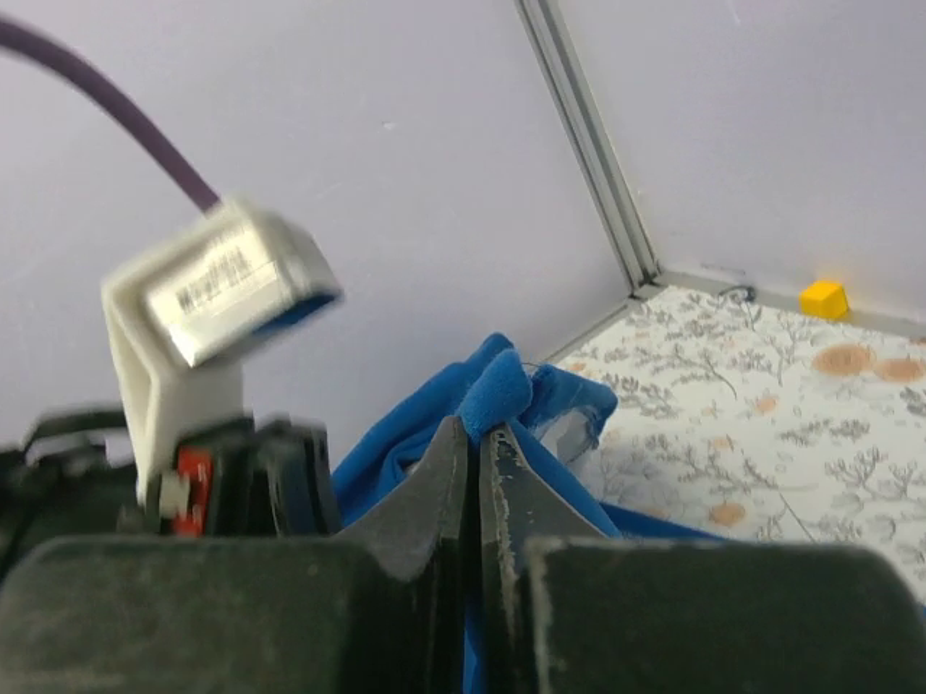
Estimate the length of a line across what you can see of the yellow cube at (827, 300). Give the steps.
True size ≈ 3.8 cm
Edges: (800, 300), (847, 300)
Apparent size = 847 − 800 = 47 px
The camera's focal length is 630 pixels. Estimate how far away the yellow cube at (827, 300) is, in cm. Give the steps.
Depth = focal length × true size / apparent size = 630 × 3.8 / 47 = 50.9 cm
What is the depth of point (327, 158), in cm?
60.2
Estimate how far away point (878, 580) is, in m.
0.032
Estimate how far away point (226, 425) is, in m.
0.174
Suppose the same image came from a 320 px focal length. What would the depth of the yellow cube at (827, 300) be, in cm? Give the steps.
Depth = focal length × true size / apparent size = 320 × 3.8 / 47 = 25.9 cm
